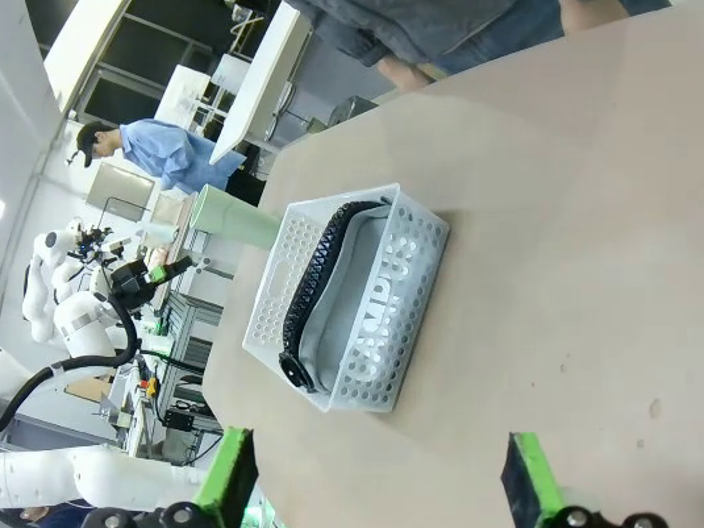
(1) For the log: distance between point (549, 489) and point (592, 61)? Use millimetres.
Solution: 357
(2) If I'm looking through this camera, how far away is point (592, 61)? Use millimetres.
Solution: 340
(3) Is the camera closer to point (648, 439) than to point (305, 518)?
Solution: yes
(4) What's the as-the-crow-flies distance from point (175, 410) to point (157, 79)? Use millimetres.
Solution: 3884
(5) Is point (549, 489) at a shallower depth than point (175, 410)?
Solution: yes
